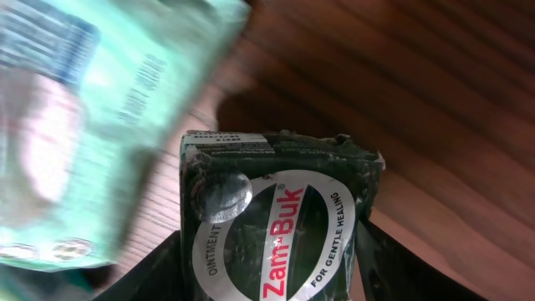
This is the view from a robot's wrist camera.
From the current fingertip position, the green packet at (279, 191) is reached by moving 0.2 inches right, 1.1 inches up and 0.3 inches back.
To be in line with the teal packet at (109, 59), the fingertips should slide 1.6 inches left.
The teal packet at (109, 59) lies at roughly 2.7 inches from the camera.
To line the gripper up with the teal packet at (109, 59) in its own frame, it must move 2.5 inches up.
